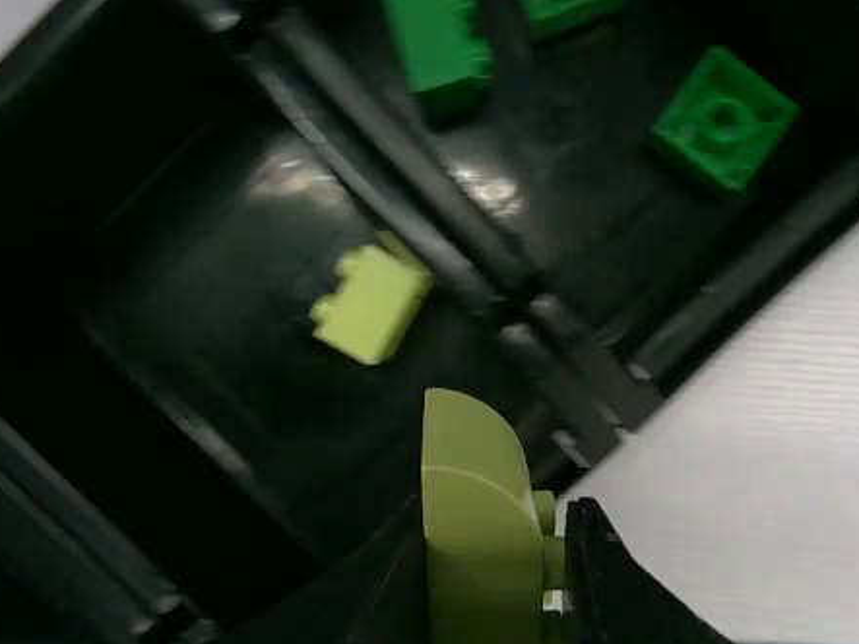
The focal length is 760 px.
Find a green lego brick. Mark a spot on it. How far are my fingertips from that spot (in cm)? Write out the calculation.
Where the fingertips would meet: pixel (493, 515), depth ~ 14.9 cm
Green lego brick: pixel (726, 121), depth ~ 23.4 cm
Forward = object depth - fingertip depth = 23.4 - 14.9 = 8.5 cm
Right of the fingertips ~ 6.9 cm
Down from the fingertips ~ -11.2 cm
Distance = sqrt(forward**2 + right**2 + down**2) = sqrt(8.5**2 + 6.9**2 + (-11.2)**2) = 15.7 cm
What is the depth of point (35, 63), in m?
0.172
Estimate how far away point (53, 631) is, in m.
0.264
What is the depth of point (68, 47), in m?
0.174
